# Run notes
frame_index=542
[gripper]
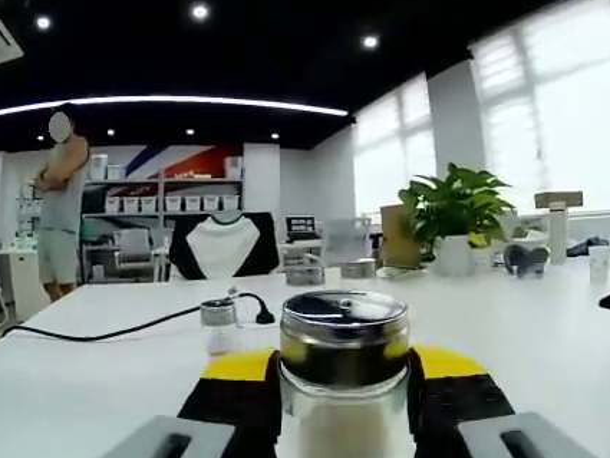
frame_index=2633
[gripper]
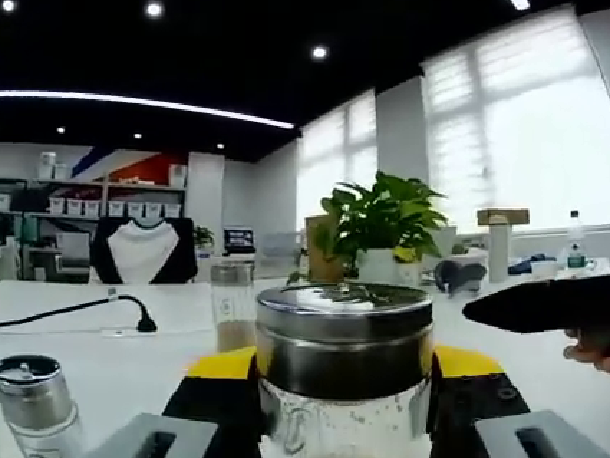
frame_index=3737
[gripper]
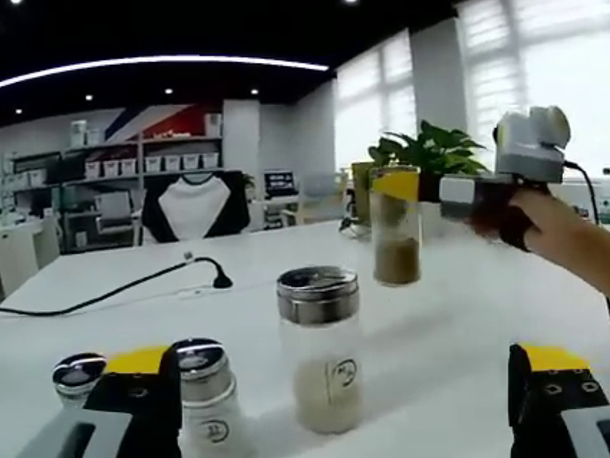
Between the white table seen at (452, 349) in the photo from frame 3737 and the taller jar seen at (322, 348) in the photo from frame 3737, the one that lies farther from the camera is the white table.
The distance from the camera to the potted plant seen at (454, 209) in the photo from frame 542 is 3 feet.
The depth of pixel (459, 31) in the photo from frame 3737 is 7 feet.
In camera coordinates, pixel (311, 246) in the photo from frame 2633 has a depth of 4 feet.
